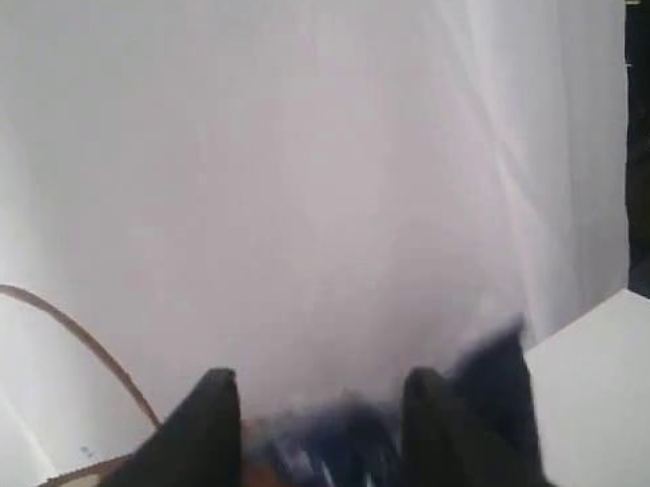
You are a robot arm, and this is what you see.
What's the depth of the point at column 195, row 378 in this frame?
0.110 metres
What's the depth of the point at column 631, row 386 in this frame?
0.643 metres
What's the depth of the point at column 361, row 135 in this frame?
0.528 metres
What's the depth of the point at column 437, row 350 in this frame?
0.671 metres
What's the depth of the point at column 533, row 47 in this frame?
0.576 metres
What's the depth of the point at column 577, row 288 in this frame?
0.736 metres
